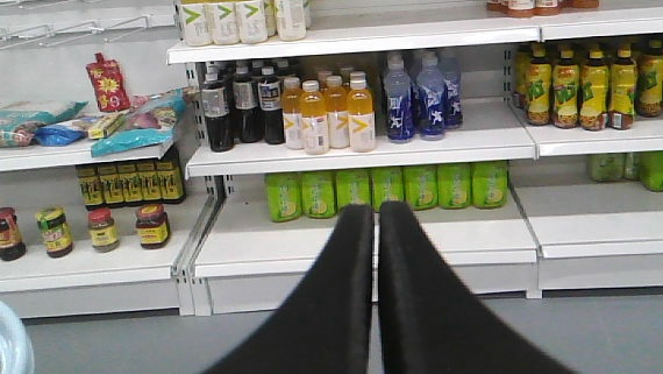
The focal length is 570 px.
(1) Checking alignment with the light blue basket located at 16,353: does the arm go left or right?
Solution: left
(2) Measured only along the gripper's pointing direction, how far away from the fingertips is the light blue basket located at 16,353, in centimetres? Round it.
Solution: 15
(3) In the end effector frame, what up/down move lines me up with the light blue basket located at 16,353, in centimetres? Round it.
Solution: 18 down
